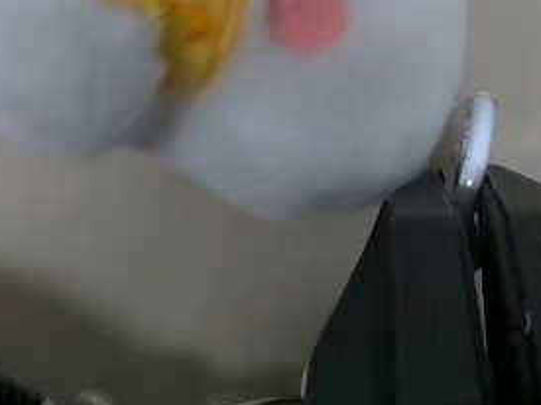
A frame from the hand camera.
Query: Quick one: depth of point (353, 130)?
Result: Approx. 9.1 cm.
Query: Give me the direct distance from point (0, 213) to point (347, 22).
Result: Approx. 6.4 cm.
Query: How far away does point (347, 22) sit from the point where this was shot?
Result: Approx. 8.8 cm.
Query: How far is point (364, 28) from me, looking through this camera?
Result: Approx. 8.9 cm.
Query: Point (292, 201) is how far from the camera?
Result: Approx. 9.4 cm.
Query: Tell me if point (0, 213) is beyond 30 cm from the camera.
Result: Nope.
